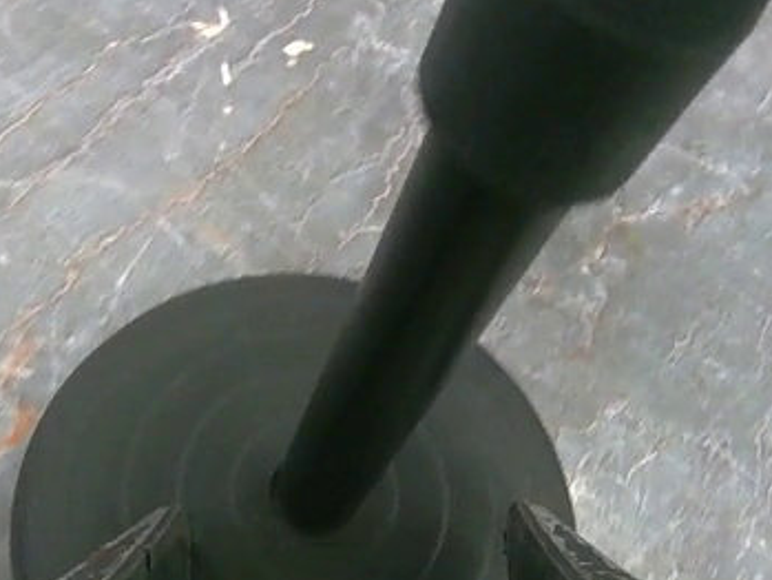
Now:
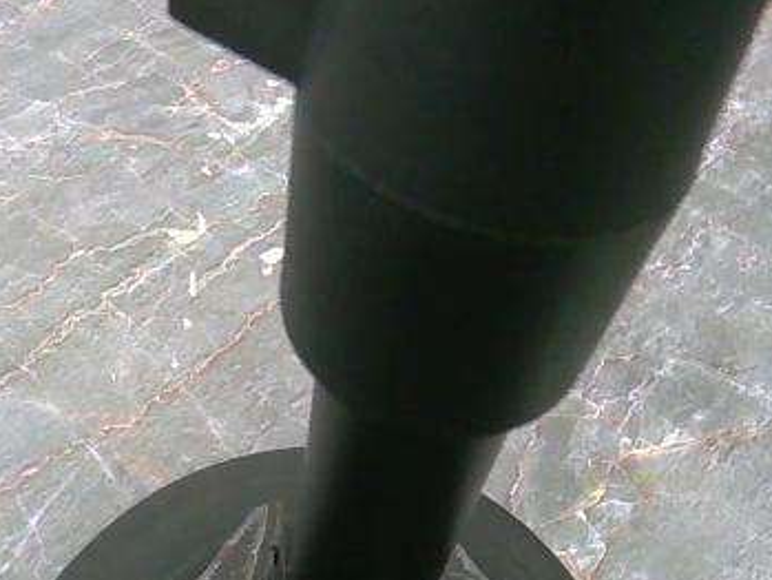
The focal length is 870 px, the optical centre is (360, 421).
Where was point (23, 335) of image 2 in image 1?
[76, 120]
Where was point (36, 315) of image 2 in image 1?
[85, 101]
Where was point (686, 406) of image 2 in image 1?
[665, 181]
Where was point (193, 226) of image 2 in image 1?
[216, 20]
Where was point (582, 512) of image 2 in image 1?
[586, 267]
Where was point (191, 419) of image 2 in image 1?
[245, 193]
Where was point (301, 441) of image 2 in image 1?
[349, 213]
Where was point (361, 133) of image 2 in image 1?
moved
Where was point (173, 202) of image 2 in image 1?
out of view
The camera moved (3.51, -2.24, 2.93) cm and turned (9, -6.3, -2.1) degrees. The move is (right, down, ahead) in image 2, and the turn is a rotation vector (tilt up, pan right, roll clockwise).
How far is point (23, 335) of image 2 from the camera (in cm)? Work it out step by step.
In image 1: (76, 120)
Lens distortion: small
Corrected for the turn = (76, 120) rotated by (-9, 6.3, 2.1) degrees = (196, 265)
Disparity in x = 196 − 23 = 173 px
Pixels from centre = 196 − 360 = -164 px
Depth = (focal length × move right − pixels from centre × move ahead) ÷ disparity = (870 × 3.51 − (-164) × 2.93) ÷ 173 = (3053.7 − (-480.52)) ÷ 173 = 3534.22 ÷ 173 = 20.4 cm
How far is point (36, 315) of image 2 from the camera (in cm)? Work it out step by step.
In image 1: (85, 101)
Lens distortion: small
Corrected for the turn = (85, 101) rotated by (-9, 6.3, 2.1) degrees = (205, 248)
Disparity in x = 205 − 36 = 169 px
Pixels from centre = 205 − 360 = -155 px
Depth = (focal length × move right − pixels from centre × move ahead) ÷ disparity = (870 × 3.51 − (-155) × 2.93) ÷ 169 = (3053.7 − (-454.15)) ÷ 169 = 3507.85 ÷ 169 = 20.8 cm
